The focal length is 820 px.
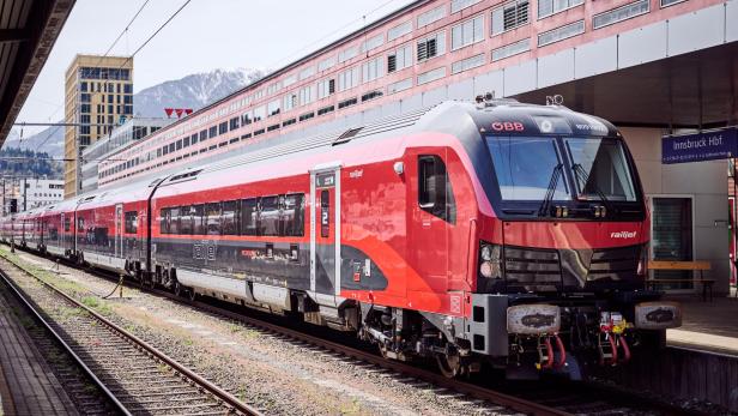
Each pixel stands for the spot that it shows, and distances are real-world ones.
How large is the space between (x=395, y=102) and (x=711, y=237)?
9510 mm

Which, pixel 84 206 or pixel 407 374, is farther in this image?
pixel 84 206

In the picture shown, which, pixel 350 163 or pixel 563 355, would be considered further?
pixel 350 163

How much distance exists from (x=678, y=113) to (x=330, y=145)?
32.7ft

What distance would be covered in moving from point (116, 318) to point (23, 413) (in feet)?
34.6

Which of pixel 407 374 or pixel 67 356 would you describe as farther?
pixel 67 356

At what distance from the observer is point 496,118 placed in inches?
416

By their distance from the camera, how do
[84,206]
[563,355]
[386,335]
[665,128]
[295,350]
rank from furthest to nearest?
[84,206], [665,128], [295,350], [386,335], [563,355]

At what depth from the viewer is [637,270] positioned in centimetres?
1065

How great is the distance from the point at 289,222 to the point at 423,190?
483cm

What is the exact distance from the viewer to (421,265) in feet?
35.4

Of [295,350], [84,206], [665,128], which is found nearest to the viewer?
[295,350]

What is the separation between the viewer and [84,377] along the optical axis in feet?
41.8

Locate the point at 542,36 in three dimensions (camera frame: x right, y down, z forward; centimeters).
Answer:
(958, -948, 4550)

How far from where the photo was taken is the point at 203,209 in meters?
20.5

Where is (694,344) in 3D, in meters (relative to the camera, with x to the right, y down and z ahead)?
(5.09, 2.14, 12.87)

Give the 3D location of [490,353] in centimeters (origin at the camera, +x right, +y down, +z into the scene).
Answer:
(139, 166, 941)

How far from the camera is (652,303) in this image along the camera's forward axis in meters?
10.3

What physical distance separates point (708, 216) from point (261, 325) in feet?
41.6

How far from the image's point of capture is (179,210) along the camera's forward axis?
2253 cm

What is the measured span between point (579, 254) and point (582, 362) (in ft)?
4.41

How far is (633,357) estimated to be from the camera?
11516mm

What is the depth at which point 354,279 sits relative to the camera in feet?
41.4
